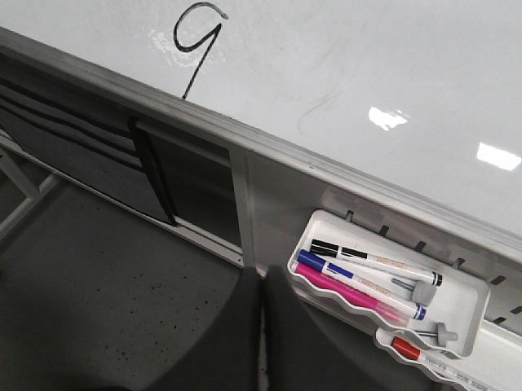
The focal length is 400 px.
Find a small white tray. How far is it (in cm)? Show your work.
Location: (457, 305)
Edge pixels: (373, 321), (406, 247)
Apparent span = sqrt((406 - 373)^2 + (321 - 247)^2) = 81 px
True span ≈ 8.6 cm
Depth = focal length * true span / apparent span = 400 * 8.6 / 81 = 42.5 cm
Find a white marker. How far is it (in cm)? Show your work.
Location: (320, 248)
Edge pixels: (311, 245), (441, 280)
Apparent span = sqrt((441 - 311)^2 + (280 - 245)^2) = 135 px
True span ≈ 14.1 cm
Depth = focal length * true span / apparent span = 400 * 14.1 / 135 = 41.8 cm
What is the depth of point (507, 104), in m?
0.271
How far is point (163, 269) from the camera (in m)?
1.143
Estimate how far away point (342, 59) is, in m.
0.305
